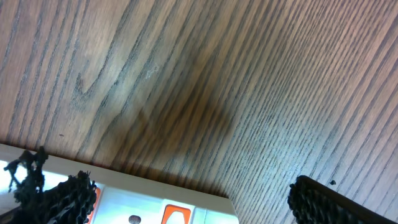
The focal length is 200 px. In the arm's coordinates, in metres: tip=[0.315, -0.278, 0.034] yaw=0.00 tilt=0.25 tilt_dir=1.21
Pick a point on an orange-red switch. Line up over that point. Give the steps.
Orange-red switch: pixel (176, 214)
Spot straight below the gripper: (191, 151)
Error right in the image ≈ -0.010 m
Error up in the image ≈ -0.030 m
Image right, in the arm's axes = (cos(yaw), sin(yaw)) = (cos(0.00), sin(0.00)) = (1.000, 0.000)
Image up, in the arm's axes = (-sin(yaw), cos(yaw)) = (0.000, 1.000)
Move = error right × image right + error up × image up = -0.010 × (1.000, 0.000) + (-0.030) × (0.000, 1.000) = (-0.010, -0.030) m
New position = tip + move = (0.315, -0.278) + (-0.010, -0.030) = (0.305, -0.308) m
Length of the move = √((-0.010)² + (-0.030)²) = 0.032 m
Lined up before the move (within 0.02 m)? 0.032 ≥ 0.02, so no
